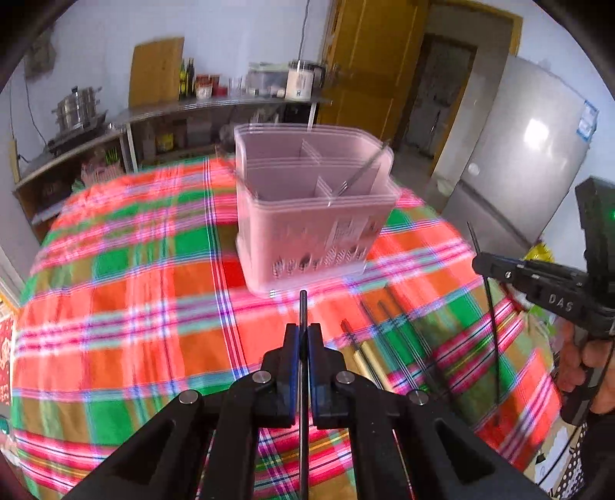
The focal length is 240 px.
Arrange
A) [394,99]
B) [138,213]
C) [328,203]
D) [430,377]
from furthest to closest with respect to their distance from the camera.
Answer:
[394,99] > [138,213] > [430,377] > [328,203]

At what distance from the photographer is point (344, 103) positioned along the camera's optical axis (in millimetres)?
1299

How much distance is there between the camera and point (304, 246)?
0.700 feet

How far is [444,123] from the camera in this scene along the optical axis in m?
2.818

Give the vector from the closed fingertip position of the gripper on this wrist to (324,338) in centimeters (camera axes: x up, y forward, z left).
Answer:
(-3.2, 9.0, -1.9)

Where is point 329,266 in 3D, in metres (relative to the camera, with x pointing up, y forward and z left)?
(0.003, 0.256, -0.026)

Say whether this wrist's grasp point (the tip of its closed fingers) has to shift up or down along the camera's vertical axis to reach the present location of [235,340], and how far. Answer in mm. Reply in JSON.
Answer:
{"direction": "down", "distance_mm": 31}

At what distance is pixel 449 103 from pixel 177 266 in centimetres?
426.8

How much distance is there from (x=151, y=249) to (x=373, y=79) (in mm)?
1765

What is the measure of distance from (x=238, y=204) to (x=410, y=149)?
379.4 centimetres

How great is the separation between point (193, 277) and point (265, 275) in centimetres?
8.2

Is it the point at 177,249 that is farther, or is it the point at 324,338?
the point at 177,249

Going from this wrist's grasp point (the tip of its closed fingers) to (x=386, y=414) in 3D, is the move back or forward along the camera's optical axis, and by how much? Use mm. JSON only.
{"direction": "back", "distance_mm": 72}

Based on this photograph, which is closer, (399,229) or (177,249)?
(177,249)

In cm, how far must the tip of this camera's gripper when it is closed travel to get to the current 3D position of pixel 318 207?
9.6

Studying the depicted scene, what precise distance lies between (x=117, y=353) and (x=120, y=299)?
0.063 m

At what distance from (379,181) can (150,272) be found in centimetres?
27.4

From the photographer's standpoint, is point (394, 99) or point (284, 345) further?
point (394, 99)

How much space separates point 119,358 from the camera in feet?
0.525

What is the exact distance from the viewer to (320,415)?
6.6 cm

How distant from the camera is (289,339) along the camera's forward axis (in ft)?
0.340

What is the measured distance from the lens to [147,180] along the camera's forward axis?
1.216 feet

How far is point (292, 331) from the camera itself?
111 mm

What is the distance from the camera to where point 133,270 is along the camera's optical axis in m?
0.223

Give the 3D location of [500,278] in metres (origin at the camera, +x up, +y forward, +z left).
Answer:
(-0.008, 0.149, -0.166)

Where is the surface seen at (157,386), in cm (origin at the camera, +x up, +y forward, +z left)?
(-10.2, 15.7, 12.8)

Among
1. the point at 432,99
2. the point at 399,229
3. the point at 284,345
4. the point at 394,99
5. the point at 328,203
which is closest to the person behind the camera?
the point at 284,345
